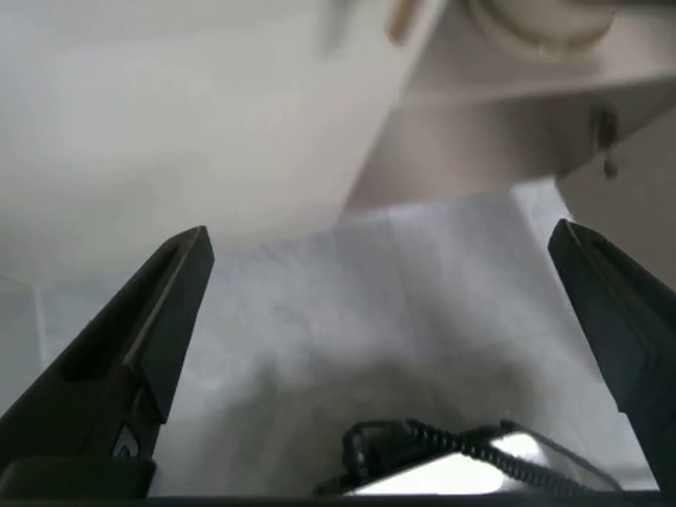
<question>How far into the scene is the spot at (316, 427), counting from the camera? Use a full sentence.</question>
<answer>The camera is separated from the spot at (316, 427) by 0.690 metres.</answer>
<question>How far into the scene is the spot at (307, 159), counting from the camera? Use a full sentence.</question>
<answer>The camera is separated from the spot at (307, 159) by 0.387 metres.</answer>
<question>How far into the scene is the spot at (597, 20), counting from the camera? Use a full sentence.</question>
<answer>The camera is separated from the spot at (597, 20) by 0.375 metres.</answer>
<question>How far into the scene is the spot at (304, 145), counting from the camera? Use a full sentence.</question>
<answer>The camera is separated from the spot at (304, 145) by 0.357 metres.</answer>
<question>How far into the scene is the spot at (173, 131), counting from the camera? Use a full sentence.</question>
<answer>The camera is separated from the spot at (173, 131) by 0.282 metres.</answer>
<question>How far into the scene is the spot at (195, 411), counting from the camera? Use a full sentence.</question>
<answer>The camera is separated from the spot at (195, 411) by 0.666 metres.</answer>
